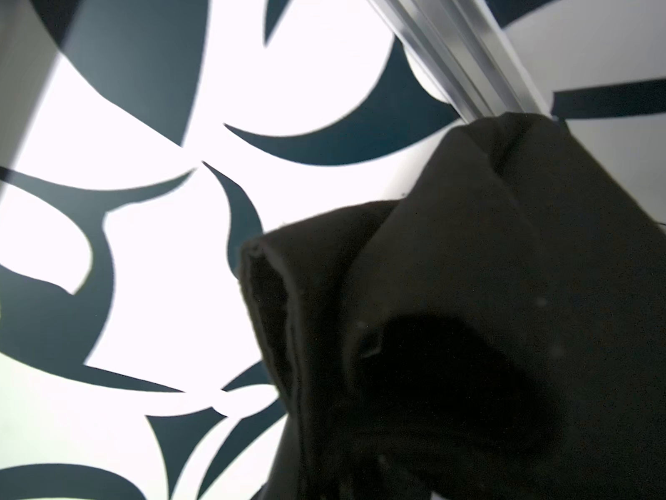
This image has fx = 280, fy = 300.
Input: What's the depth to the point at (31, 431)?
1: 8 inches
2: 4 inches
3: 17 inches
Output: 1: 8 inches
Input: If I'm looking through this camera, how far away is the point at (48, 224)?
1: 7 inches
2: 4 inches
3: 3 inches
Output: 1: 7 inches
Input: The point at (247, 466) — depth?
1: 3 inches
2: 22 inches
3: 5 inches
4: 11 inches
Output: 4: 11 inches
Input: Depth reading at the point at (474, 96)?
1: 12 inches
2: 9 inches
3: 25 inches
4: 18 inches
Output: 2: 9 inches
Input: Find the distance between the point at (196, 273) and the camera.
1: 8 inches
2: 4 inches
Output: 1: 8 inches
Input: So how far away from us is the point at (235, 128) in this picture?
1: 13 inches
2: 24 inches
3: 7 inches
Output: 3: 7 inches
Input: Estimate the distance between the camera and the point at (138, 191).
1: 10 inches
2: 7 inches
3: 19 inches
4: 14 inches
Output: 2: 7 inches
